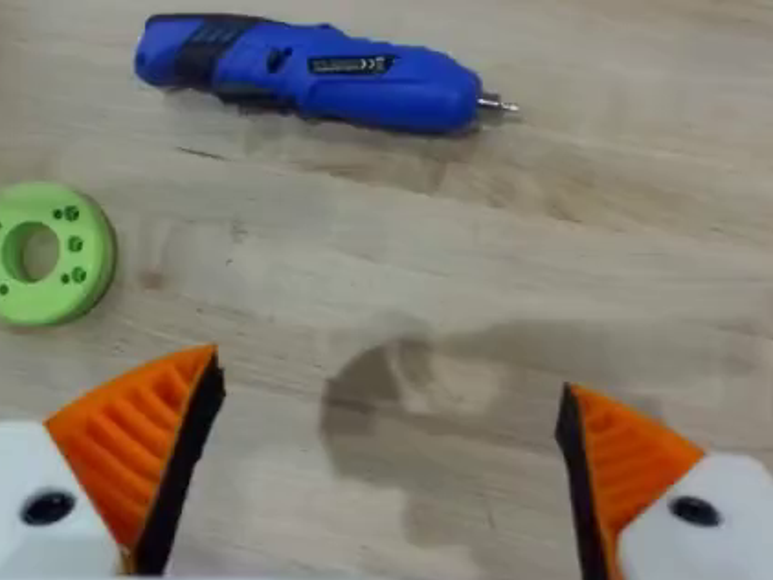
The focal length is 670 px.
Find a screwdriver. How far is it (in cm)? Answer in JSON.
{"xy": [311, 74], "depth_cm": 37.7}
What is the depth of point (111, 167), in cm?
43.3
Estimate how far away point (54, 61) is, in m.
0.443
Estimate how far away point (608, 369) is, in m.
0.390
